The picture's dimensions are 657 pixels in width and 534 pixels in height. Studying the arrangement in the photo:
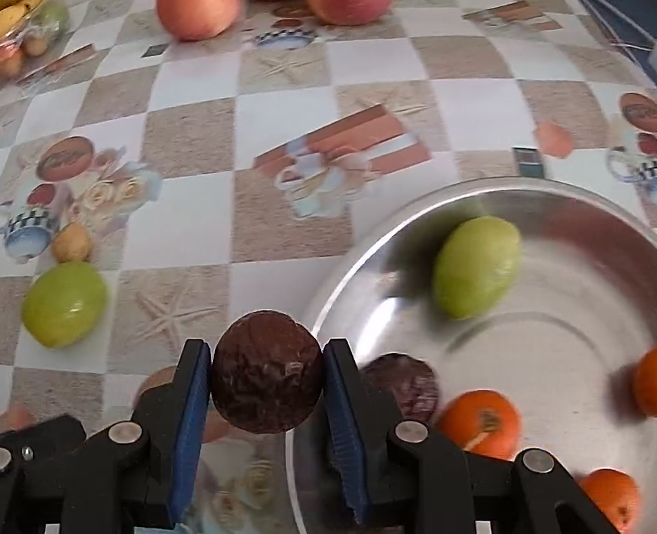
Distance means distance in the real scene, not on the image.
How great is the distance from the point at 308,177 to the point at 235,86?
9.5cm

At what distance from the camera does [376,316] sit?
19.7 cm

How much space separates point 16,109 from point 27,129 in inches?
1.65

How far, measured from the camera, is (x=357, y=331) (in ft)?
0.626

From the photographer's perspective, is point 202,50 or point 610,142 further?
point 202,50

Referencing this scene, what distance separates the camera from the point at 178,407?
0.279ft

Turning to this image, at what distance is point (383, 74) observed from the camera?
0.269 meters

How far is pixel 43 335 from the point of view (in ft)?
0.579

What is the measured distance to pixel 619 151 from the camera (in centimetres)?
23.9

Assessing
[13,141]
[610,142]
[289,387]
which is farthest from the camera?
[13,141]

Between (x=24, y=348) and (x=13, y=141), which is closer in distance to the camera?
(x=24, y=348)

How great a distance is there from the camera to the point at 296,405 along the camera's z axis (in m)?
0.114

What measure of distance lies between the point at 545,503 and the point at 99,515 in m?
0.075

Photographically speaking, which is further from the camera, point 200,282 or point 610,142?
point 610,142

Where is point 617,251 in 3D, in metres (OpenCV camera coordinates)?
(0.157, -0.006, 0.194)

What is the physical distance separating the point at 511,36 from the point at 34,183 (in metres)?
0.389

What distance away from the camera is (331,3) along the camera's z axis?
28.4 centimetres

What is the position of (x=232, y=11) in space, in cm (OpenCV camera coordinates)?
(-7.2, -20.6, 29.8)

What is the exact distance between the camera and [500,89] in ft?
0.850

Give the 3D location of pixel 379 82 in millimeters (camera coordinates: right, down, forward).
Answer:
(37, -120, 266)

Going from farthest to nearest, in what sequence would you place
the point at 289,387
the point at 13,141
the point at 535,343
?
the point at 13,141, the point at 535,343, the point at 289,387

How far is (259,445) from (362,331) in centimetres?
6.9

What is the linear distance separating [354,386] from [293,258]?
0.425ft
